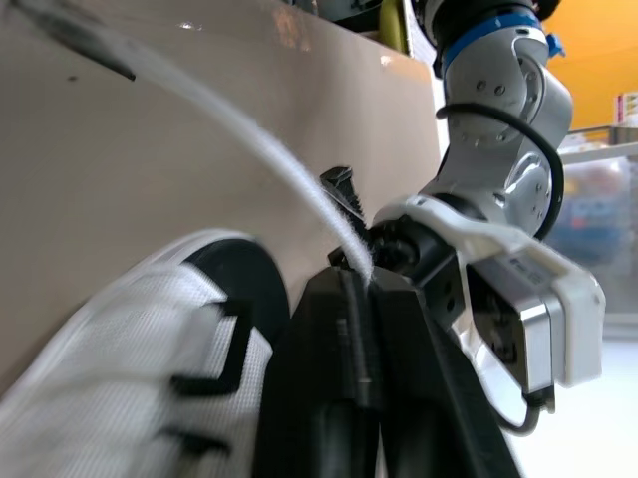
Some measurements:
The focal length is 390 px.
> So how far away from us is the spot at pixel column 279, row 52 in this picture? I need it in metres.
0.22
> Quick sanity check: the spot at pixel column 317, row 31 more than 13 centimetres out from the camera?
yes
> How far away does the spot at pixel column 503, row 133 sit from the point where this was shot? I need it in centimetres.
19
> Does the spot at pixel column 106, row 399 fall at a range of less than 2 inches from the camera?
no
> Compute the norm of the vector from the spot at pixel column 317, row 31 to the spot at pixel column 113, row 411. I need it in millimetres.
259
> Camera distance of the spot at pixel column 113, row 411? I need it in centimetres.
8
